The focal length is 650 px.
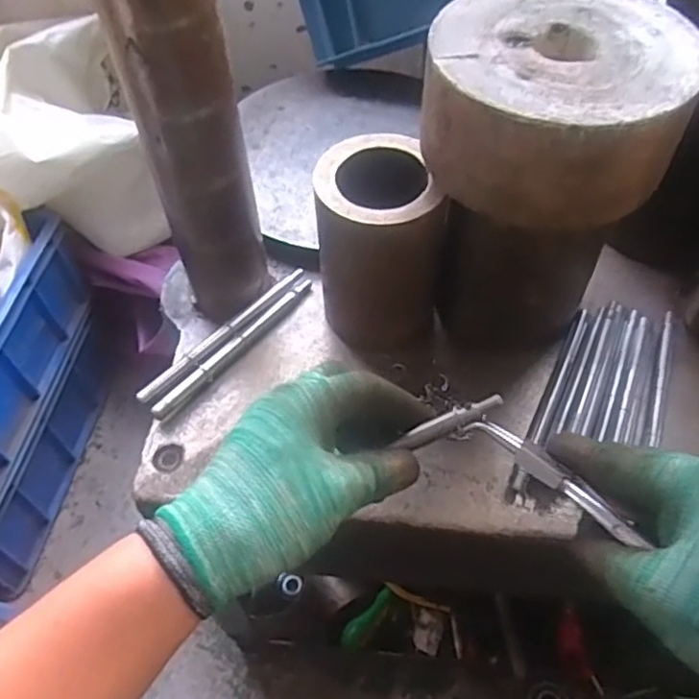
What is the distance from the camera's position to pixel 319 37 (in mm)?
647

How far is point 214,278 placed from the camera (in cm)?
49.2

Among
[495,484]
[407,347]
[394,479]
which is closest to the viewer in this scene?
[394,479]

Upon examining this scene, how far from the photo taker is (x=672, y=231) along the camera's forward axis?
1.734 feet

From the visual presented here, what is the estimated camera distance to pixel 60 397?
2.863 feet

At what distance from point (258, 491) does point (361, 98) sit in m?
0.48

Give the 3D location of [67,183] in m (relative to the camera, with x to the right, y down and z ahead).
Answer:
(-0.347, -0.204, 0.797)

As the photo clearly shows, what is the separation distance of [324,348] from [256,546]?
23.1cm

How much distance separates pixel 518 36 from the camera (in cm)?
35.9

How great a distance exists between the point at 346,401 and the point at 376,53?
0.44 m

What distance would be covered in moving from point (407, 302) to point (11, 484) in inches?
22.78

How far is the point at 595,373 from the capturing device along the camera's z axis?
472mm

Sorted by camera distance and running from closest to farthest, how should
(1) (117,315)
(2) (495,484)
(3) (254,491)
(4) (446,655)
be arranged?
(3) (254,491) → (2) (495,484) → (4) (446,655) → (1) (117,315)

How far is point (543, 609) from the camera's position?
755 millimetres

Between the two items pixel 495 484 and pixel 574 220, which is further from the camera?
pixel 495 484

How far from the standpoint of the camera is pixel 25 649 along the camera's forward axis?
0.28 metres

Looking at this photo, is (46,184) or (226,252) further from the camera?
(46,184)

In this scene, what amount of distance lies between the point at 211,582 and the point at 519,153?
25.5cm

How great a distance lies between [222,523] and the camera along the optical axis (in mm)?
294

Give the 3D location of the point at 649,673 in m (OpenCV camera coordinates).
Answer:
(0.346, 0.374, 0.747)

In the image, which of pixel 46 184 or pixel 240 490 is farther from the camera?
pixel 46 184

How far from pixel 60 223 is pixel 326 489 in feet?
2.16

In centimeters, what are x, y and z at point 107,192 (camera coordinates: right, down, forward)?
(-31.2, -20.2, 83.2)
